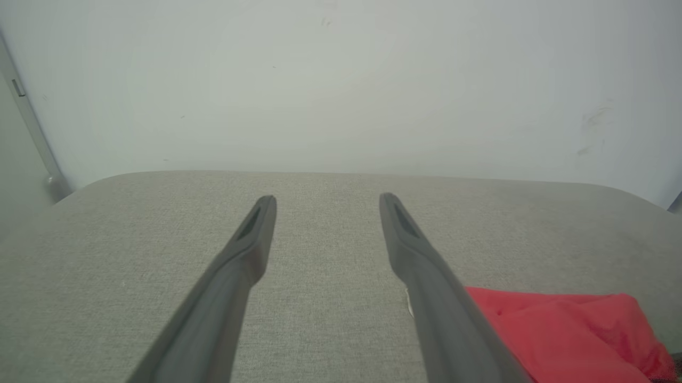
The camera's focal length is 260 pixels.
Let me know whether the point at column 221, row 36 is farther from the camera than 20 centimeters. yes
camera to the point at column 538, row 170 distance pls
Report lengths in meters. 0.739 meters
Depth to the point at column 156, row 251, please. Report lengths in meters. 0.273 meters
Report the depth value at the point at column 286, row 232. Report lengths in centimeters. 31.3 centimeters
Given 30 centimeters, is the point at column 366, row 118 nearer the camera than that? no
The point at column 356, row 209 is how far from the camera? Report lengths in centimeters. 36.9 centimeters
